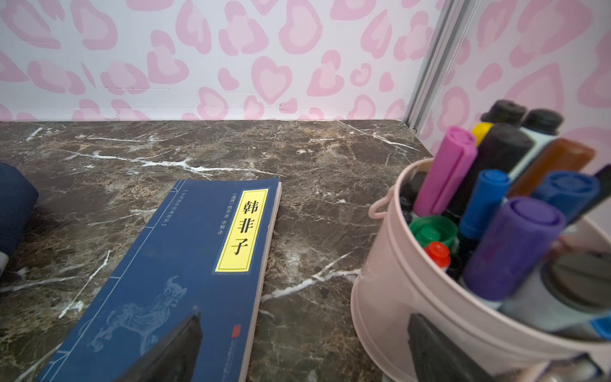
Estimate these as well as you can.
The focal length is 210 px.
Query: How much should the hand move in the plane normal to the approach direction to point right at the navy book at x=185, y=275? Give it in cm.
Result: Move the gripper 9.8 centimeters left and 5.3 centimeters down.
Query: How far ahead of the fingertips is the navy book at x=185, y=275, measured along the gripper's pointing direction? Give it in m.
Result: 0.071 meters in the pointing direction.
